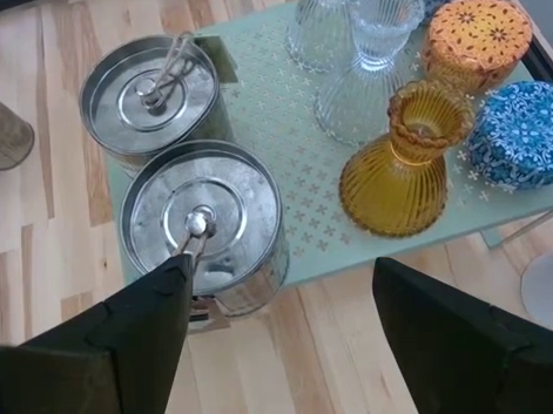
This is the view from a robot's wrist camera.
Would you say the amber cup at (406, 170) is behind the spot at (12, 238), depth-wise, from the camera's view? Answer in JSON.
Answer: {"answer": false}
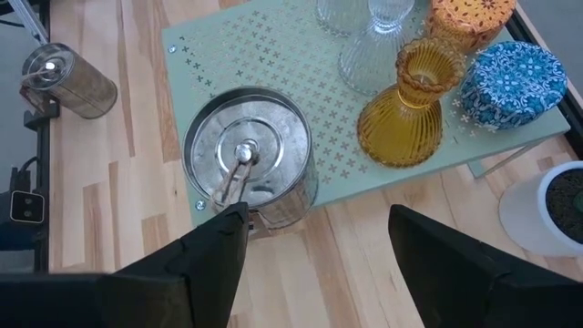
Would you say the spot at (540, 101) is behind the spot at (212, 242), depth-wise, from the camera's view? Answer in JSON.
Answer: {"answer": true}
